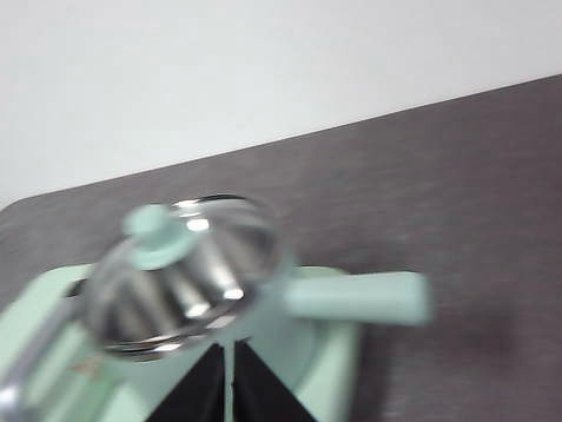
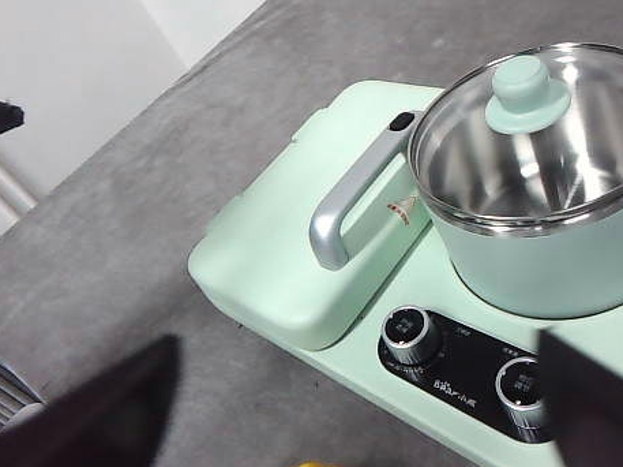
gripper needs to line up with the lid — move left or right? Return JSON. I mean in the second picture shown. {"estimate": "right"}
